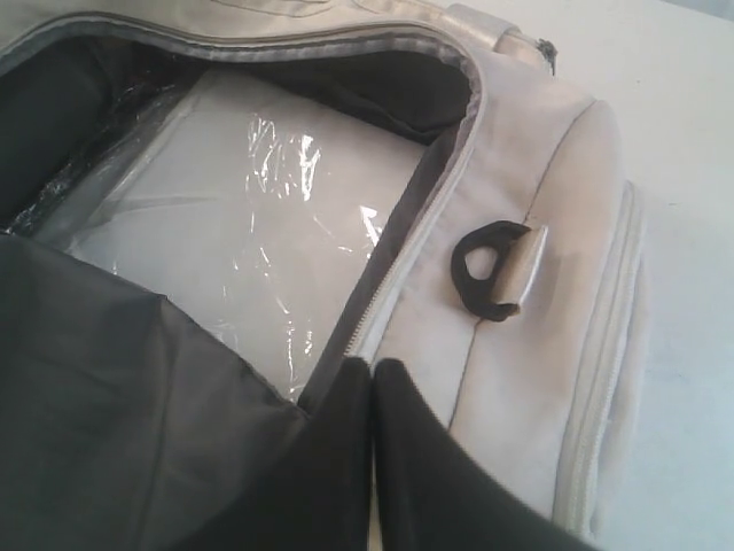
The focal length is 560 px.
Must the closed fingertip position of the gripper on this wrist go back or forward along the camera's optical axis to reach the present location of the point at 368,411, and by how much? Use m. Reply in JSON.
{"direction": "back", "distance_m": 0.025}

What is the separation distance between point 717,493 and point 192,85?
45.2cm

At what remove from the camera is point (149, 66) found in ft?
1.44

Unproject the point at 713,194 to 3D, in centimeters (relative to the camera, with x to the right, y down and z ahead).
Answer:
(27.5, -4.5, 45.0)

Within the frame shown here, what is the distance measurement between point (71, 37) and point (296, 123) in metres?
0.15

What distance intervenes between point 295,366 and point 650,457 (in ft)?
0.74

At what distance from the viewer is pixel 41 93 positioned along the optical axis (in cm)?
37.1

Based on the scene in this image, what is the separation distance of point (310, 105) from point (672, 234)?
291mm

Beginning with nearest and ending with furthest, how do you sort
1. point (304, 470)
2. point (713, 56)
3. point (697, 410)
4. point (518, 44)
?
point (304, 470) → point (518, 44) → point (697, 410) → point (713, 56)

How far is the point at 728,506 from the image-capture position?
33.9 centimetres

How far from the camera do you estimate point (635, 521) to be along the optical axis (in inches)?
13.22

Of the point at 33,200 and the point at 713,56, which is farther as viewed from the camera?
the point at 713,56

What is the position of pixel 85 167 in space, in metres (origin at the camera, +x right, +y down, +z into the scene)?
(-0.200, -0.061, 0.407)

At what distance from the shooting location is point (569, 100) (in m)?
0.26

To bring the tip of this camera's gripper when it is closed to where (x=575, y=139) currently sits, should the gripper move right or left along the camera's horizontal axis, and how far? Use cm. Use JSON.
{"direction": "right", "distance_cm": 9.2}

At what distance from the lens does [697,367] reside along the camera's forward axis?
15.00 inches

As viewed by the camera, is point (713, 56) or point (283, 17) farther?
point (713, 56)

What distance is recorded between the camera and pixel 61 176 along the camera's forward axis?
0.40 m

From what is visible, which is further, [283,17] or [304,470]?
[283,17]

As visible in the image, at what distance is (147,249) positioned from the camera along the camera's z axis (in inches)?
14.79

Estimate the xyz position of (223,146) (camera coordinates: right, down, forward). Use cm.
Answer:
(-10.4, -7.7, 41.4)

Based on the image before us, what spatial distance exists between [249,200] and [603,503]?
293 mm

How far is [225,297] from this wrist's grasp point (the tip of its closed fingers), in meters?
0.26

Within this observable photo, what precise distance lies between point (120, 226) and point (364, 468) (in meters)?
0.34

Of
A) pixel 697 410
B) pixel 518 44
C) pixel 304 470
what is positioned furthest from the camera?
pixel 697 410

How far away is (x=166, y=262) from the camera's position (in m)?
0.37

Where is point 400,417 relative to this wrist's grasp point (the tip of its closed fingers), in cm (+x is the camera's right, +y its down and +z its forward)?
(0.4, -0.7, -2.9)
